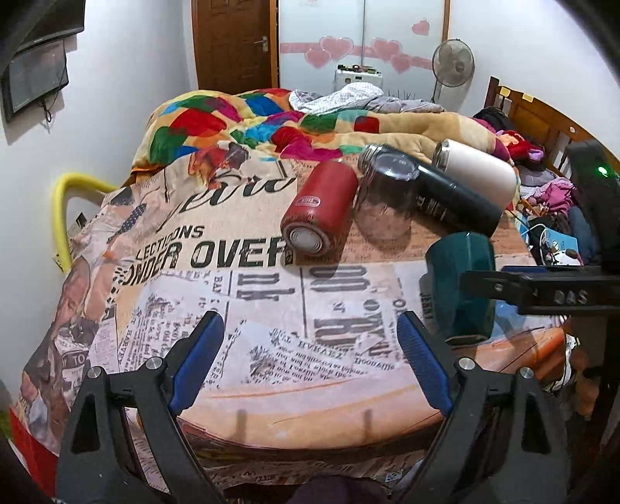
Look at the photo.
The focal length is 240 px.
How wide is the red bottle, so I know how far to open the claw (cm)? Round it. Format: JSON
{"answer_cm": 5}
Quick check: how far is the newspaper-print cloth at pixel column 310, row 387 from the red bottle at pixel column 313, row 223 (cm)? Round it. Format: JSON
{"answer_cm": 14}
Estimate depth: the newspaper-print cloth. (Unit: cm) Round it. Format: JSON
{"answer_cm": 17}
